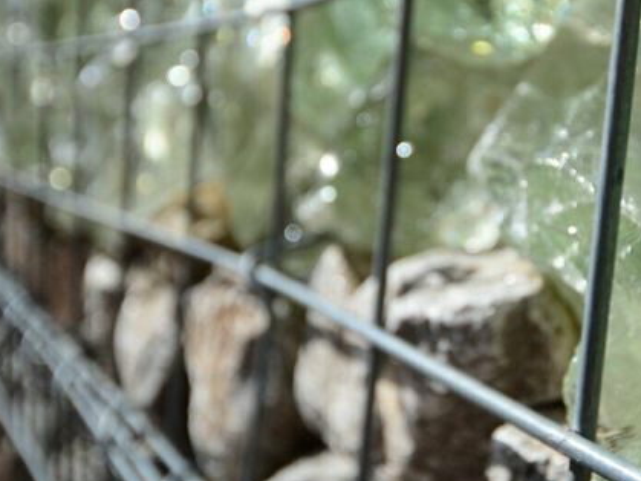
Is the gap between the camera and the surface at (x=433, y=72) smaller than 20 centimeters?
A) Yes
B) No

B)

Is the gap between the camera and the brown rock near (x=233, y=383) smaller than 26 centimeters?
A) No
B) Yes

A)

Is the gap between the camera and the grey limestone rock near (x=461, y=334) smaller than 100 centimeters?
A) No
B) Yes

B)

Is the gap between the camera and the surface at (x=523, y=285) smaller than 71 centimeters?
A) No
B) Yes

B)

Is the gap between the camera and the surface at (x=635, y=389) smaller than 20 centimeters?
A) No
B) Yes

A)

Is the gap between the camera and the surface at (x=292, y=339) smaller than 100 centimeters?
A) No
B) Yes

B)

